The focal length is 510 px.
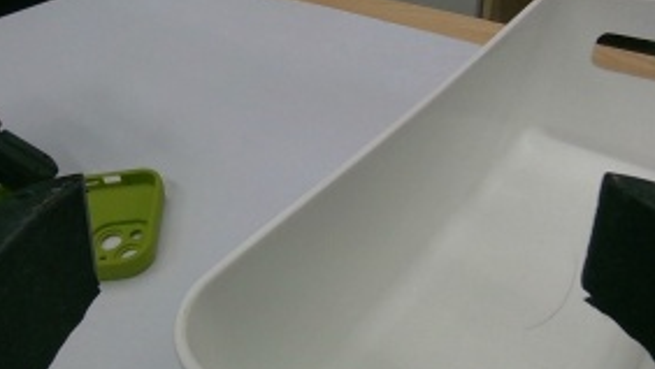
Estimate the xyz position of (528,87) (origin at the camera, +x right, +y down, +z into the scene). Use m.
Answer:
(0.116, -0.057, 0.298)

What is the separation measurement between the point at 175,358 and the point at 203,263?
0.178ft

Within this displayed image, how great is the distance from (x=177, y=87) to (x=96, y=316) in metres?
0.227

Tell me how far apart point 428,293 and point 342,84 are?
0.677 feet

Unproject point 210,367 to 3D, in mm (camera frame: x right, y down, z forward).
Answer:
(-33, 51, 140)

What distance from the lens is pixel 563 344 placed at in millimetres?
219

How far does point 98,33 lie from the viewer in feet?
1.696

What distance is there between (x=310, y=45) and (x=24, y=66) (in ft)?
0.914

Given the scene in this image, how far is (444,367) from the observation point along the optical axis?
0.213 metres

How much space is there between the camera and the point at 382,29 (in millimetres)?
475

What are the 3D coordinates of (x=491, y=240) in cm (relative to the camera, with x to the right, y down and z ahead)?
(8.2, 2.8, 26.4)

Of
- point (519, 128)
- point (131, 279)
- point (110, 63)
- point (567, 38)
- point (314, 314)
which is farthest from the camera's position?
point (110, 63)

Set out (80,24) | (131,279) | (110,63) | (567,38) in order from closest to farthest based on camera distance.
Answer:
1. (131,279)
2. (567,38)
3. (110,63)
4. (80,24)

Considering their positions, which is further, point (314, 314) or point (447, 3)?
point (447, 3)

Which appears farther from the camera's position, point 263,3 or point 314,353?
point 263,3

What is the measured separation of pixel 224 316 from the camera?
0.474ft

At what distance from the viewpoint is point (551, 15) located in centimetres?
27.5

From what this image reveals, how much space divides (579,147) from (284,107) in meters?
0.198

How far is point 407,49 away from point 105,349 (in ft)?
1.090

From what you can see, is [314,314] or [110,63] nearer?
[314,314]

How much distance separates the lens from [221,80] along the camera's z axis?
0.418 m

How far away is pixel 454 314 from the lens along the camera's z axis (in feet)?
0.760

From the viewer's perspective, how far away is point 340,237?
0.182 metres
